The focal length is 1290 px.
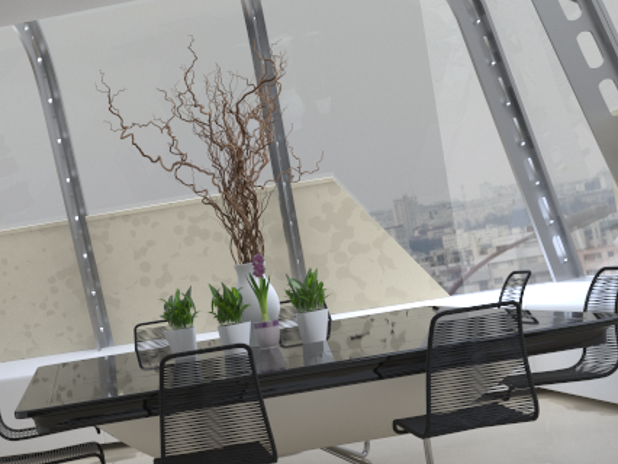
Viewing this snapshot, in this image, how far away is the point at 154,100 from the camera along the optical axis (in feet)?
30.5

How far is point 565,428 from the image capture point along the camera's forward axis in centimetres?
745

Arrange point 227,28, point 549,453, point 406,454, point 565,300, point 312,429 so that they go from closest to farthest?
point 312,429, point 549,453, point 406,454, point 565,300, point 227,28

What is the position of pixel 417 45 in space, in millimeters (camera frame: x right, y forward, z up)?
(736, 9153, 1290)

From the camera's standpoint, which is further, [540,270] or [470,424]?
[540,270]

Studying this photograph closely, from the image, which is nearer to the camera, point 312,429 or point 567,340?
point 567,340

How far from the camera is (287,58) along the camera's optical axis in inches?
362

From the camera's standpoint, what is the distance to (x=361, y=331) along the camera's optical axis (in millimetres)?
6666

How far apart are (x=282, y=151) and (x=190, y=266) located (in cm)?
109

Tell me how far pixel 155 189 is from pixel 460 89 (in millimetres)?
2284

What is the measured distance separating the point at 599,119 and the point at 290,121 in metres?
2.50

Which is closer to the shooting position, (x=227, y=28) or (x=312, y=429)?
(x=312, y=429)

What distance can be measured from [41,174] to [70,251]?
24.2 inches

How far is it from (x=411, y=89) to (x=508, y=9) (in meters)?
0.93

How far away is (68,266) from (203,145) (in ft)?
4.51

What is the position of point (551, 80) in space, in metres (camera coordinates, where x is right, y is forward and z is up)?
(1.53, 8.53, 0.96)

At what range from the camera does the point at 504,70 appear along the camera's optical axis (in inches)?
359

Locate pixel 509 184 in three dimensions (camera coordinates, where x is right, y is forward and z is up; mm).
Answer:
(1410, 9412, 330)

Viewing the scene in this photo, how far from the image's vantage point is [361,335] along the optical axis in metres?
6.34

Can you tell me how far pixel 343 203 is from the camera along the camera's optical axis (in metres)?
9.39

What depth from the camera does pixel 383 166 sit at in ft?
30.8

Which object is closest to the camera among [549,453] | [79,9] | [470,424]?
[470,424]

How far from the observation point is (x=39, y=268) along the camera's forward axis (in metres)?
9.56
